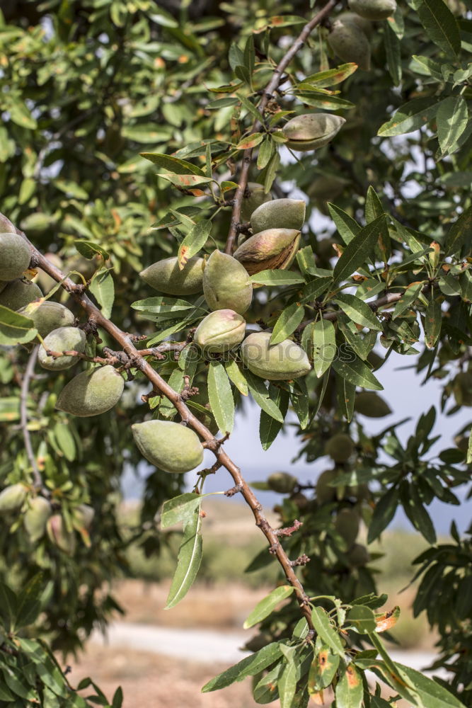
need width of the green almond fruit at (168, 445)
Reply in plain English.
Maybe 24 millimetres.
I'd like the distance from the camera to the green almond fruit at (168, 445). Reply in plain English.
Somewhere near 489 millimetres.
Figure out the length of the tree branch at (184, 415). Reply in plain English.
My estimate is 257 millimetres.
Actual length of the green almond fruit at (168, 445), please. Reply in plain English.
Estimated 38 millimetres.
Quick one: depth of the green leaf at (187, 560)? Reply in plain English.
About 495 millimetres.
